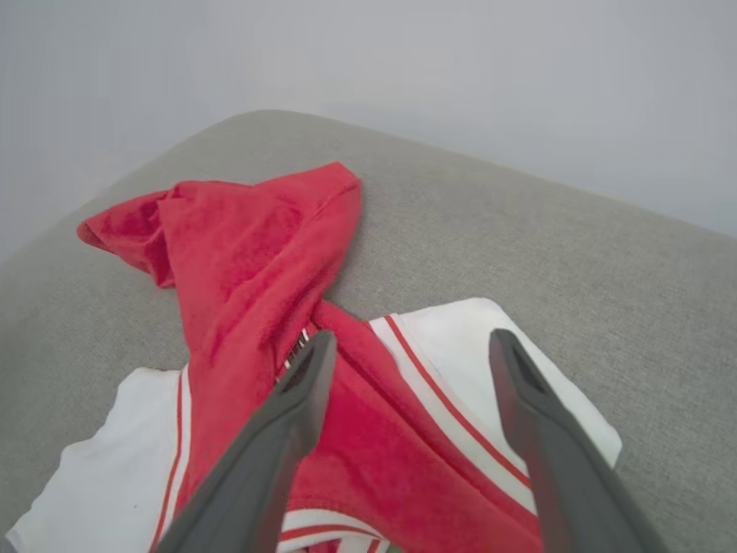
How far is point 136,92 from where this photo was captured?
727mm

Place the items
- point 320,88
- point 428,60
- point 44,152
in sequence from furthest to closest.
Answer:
point 44,152 → point 320,88 → point 428,60

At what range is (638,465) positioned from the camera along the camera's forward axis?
0.162m

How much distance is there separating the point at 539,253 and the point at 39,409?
359mm

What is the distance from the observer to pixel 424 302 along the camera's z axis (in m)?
0.240

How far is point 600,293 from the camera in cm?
22.4

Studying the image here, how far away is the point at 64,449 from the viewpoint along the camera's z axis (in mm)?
244

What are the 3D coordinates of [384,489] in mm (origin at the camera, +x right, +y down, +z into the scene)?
(7, 96, 169)

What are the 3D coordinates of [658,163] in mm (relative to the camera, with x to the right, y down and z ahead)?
(303, -119, 366)

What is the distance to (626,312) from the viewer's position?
0.212 metres

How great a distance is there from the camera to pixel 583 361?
0.648ft

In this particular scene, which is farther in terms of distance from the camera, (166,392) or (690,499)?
(166,392)

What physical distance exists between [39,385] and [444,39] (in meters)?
0.500

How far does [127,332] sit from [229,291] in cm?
9.7

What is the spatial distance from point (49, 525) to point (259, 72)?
0.625m

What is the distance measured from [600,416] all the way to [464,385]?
0.223 ft

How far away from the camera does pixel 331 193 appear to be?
1.002ft

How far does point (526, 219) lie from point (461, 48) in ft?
0.854

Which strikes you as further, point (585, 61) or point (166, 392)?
point (585, 61)

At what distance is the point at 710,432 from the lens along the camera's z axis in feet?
0.538

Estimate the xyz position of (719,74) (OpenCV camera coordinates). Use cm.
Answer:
(30.1, -17.4, 28.8)

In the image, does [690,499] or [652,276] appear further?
[652,276]

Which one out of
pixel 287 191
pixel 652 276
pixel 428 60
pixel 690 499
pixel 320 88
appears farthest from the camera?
pixel 320 88
